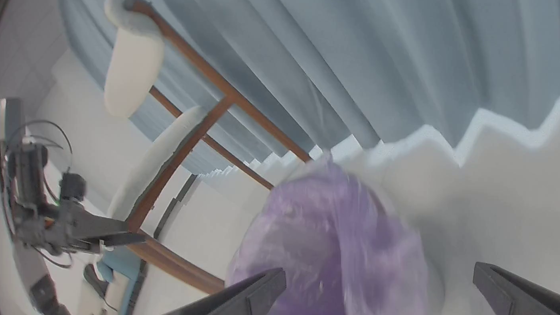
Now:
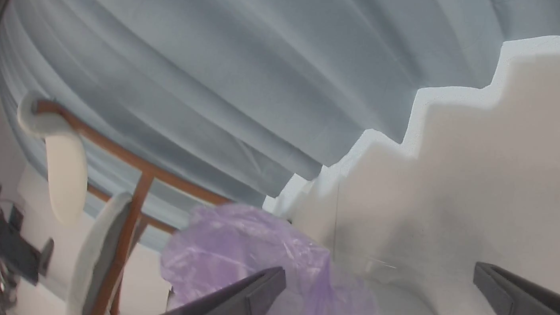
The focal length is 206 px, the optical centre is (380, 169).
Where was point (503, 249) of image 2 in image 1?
[503, 250]
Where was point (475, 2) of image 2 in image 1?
[551, 67]
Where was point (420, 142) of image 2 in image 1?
[468, 152]
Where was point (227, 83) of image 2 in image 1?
[335, 51]
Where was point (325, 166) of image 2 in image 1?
[382, 142]
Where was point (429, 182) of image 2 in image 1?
[466, 185]
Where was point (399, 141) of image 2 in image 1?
[453, 146]
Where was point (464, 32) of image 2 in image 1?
[534, 87]
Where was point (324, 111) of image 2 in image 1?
[402, 100]
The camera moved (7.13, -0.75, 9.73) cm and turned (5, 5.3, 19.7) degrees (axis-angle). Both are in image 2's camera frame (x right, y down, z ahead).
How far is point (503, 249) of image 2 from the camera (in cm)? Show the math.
Match in image 1: (503, 250)
Lens distortion: too large to triangulate
Estimated depth ≈ 22.1 cm
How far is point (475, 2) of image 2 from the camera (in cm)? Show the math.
Match in image 1: (551, 67)
Lens distortion: too large to triangulate
Estimated depth ≈ 24.1 cm
